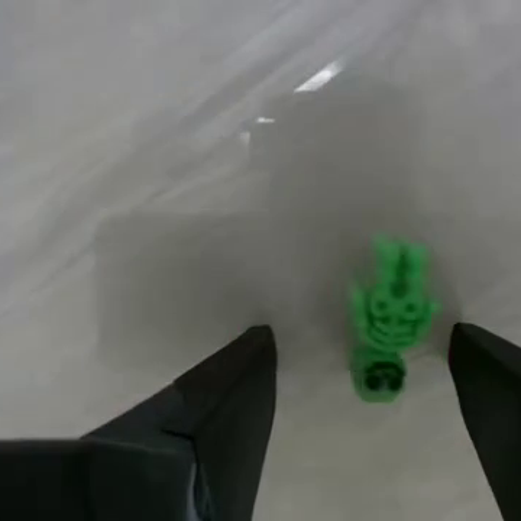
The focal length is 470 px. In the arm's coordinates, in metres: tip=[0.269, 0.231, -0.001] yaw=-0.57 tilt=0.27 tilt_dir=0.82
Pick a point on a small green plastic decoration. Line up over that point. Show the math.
Small green plastic decoration: at (387, 313)
Where the gripper would land: (362, 346)
Gap right in the image ~ 0.003 m
Gap up in the image ~ 0.009 m
Image right, in the arm's axes = (cos(yaw), sin(yaw)) = (cos(-0.57), sin(-0.57)) = (0.842, -0.540)
Image up, in the arm's axes = (-sin(yaw), cos(yaw)) = (0.540, 0.842)
Move = gap right * image right + gap up * image up = 0.003 * (0.842, -0.540) + 0.009 * (0.540, 0.842) = (0.007, 0.006) m
New position = tip + move = (0.269, 0.231) + (0.007, 0.006) = (0.276, 0.237) m
Length of the move = sqrt(0.007**2 + 0.006**2) = 0.009 m
Lined up already (within 0.02 m)? 0.009 < 0.02, so yes
